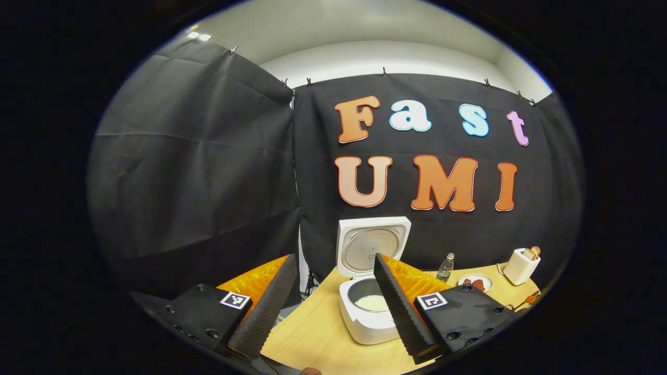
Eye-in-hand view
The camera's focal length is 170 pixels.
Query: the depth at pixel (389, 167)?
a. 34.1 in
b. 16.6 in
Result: a
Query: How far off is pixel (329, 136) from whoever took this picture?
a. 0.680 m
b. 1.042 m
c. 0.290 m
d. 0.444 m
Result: b
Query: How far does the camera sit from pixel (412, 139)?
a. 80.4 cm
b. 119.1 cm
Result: a
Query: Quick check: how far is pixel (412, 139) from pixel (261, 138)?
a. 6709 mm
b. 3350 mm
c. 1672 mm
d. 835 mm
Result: d
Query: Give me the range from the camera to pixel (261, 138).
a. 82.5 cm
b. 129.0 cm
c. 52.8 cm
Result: a
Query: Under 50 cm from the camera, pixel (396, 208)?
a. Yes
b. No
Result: b
